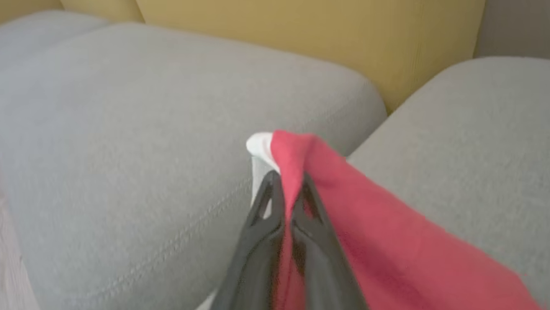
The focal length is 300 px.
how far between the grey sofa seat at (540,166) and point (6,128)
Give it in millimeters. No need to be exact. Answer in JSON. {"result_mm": 838}
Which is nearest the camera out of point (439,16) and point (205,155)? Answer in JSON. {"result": "point (205,155)"}
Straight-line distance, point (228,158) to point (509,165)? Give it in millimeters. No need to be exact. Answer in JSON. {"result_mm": 299}
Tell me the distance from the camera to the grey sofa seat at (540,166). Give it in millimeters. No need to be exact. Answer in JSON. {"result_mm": 252}
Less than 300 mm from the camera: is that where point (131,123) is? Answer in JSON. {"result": false}
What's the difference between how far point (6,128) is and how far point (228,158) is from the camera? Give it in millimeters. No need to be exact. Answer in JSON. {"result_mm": 207}
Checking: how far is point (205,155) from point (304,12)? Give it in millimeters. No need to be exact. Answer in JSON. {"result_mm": 381}
